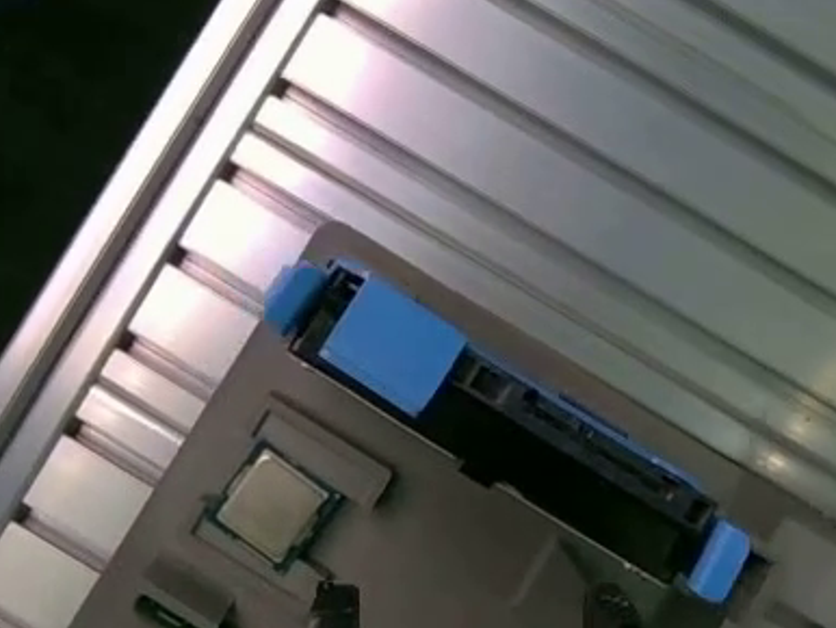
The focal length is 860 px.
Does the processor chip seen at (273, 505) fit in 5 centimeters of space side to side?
yes
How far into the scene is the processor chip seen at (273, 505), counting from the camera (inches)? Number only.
12.7
